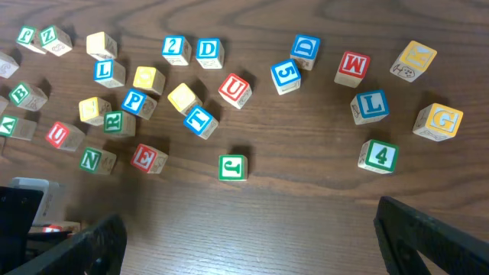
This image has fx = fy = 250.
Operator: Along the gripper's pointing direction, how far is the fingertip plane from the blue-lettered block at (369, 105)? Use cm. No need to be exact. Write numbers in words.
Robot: twenty centimetres
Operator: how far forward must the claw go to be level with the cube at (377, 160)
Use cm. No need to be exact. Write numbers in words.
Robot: sixteen centimetres
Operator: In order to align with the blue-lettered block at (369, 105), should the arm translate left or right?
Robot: right
